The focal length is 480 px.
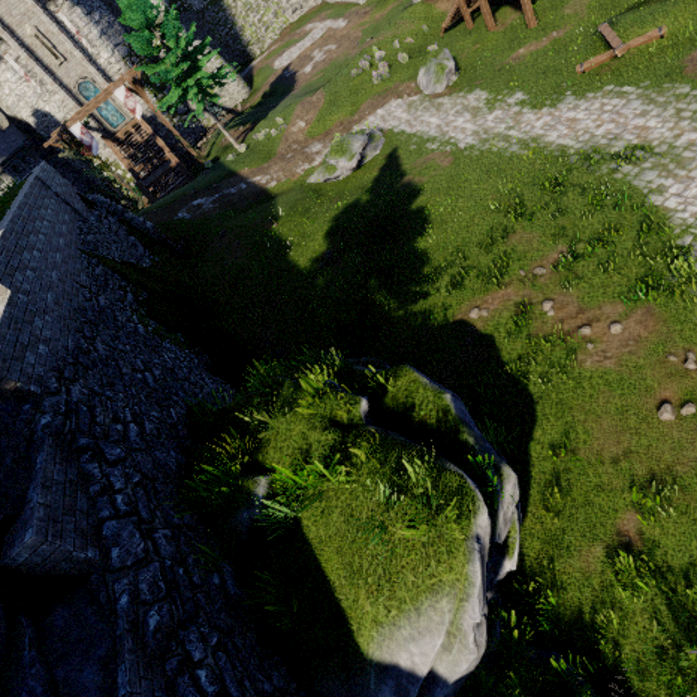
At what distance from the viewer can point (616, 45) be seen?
16271 millimetres

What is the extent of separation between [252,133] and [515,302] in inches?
1141

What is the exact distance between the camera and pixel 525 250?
43.8ft

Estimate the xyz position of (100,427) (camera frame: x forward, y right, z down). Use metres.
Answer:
(8.63, -4.24, 1.36)

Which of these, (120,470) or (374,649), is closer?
(374,649)

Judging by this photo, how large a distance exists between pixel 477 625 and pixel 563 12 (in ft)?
83.4

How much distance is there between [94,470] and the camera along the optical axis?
776cm

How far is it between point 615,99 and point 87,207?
20.5 meters

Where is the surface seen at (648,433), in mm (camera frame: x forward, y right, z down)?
(8605, 5645, 1590)

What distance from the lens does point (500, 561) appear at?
7.66 meters

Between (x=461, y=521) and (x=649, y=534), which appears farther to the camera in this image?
(x=649, y=534)

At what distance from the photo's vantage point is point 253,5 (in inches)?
1977

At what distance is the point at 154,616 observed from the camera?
635cm

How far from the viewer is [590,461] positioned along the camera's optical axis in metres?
8.91

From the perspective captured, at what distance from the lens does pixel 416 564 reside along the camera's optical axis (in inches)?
243

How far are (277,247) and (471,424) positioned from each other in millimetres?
13803

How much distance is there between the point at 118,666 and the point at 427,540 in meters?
3.88

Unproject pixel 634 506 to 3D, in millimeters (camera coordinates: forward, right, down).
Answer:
(8032, 5014, 2756)

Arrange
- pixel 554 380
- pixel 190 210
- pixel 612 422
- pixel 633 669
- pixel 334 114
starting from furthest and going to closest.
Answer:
pixel 334 114 → pixel 190 210 → pixel 554 380 → pixel 612 422 → pixel 633 669

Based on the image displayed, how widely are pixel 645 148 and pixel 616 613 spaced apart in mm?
12349

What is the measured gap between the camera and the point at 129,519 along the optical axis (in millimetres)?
7229

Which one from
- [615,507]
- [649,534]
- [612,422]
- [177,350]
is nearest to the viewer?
[649,534]

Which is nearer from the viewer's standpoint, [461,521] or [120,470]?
[461,521]
